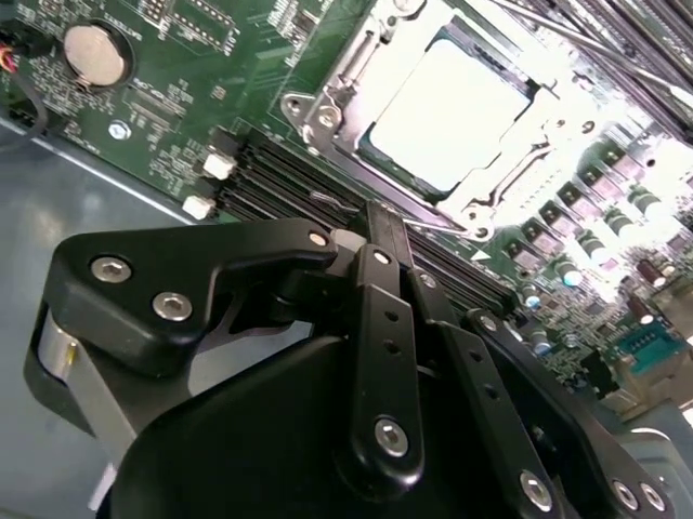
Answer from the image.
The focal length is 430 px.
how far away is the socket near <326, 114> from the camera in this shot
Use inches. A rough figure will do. About 6in
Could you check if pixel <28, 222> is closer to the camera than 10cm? No
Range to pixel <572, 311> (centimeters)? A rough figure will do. About 21cm
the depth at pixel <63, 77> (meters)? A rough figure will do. About 0.16m
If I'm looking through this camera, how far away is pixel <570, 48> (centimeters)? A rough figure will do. About 14cm
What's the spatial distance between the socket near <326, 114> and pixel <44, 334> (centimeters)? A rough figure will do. About 11cm
